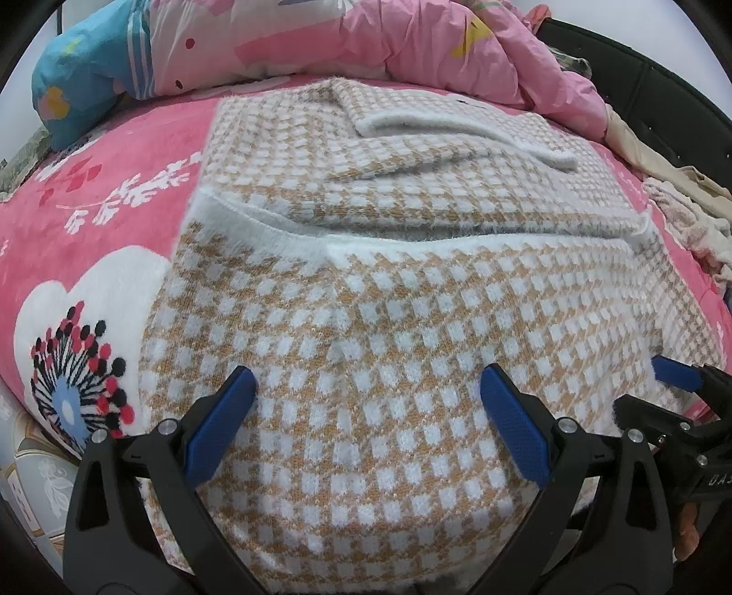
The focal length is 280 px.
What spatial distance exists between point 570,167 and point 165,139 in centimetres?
45.4

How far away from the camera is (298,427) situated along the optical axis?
95mm

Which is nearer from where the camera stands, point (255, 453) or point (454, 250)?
point (255, 453)

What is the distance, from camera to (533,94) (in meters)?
0.373

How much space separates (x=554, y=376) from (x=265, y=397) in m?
0.122

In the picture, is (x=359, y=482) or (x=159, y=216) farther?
(x=159, y=216)

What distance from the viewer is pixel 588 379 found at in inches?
3.90

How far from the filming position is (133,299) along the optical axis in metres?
0.121

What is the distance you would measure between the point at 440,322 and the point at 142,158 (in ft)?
1.100

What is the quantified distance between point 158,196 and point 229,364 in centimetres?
16.8

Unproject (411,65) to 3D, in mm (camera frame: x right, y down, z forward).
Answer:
(75, -387, 362)

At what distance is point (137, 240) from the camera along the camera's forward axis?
14.4cm

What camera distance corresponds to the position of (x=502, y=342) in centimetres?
11.1

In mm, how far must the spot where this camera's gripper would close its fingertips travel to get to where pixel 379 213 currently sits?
74

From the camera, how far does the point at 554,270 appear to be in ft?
0.407

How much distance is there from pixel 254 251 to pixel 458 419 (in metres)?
0.113

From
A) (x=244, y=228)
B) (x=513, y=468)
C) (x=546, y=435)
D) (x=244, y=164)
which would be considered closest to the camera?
(x=546, y=435)

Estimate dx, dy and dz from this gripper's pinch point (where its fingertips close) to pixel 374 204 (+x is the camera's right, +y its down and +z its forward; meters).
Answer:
(0.004, -0.079, 0.006)

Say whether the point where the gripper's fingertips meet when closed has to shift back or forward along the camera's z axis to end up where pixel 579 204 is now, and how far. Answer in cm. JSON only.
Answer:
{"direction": "forward", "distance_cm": 2.4}

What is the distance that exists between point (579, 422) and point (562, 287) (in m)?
0.069

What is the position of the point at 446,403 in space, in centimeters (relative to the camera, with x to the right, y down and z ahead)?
(3.1, 4.4, 10.2)

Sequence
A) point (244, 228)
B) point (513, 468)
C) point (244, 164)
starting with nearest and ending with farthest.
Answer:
point (513, 468)
point (244, 228)
point (244, 164)

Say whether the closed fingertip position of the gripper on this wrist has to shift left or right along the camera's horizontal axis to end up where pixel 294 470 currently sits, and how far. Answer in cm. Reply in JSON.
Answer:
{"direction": "left", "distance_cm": 2.7}

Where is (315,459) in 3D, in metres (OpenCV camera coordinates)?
(-0.019, 0.062, 0.091)

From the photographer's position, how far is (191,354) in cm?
9.7

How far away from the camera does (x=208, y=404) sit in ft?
0.254

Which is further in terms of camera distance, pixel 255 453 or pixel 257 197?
pixel 257 197
